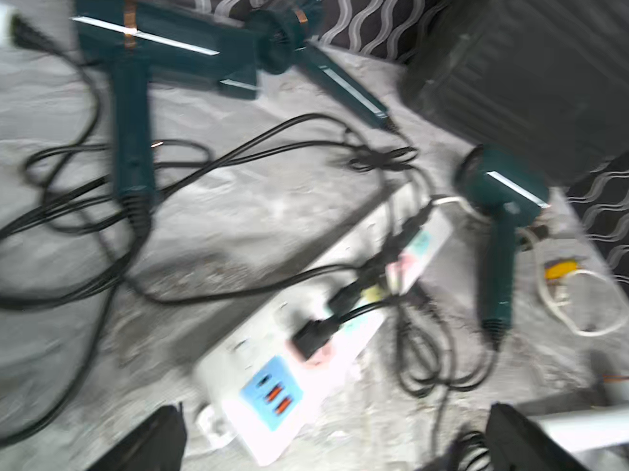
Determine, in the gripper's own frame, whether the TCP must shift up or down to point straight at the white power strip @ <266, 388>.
Down

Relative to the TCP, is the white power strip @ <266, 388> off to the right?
Nope

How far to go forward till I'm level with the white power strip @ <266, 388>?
Roughly 0.092 meters

